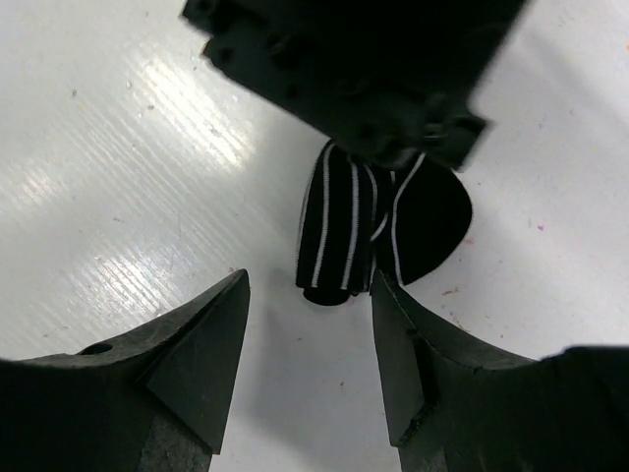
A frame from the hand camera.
### Depth ordering question: the surface at column 241, row 47 in front of the surface at column 362, row 325 relative to the camera? Return JSON.
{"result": true}

### In this picture, how far from the camera is the surface at column 575, row 62? Report lengths in m. Return JSON.
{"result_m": 0.211}

### The surface at column 531, row 38: less than 0.1 m from camera? Return JSON.
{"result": false}

### I'd like the distance from the camera to the surface at column 35, row 435. Report lengths in m. Return JSON.
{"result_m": 0.046}

### Less than 0.37 m from the camera: is that where the surface at column 158, row 252 is? Return JSON.
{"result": true}

### Report the depth value at the surface at column 179, row 194. Report lengths in m. Return JSON.
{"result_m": 0.178}

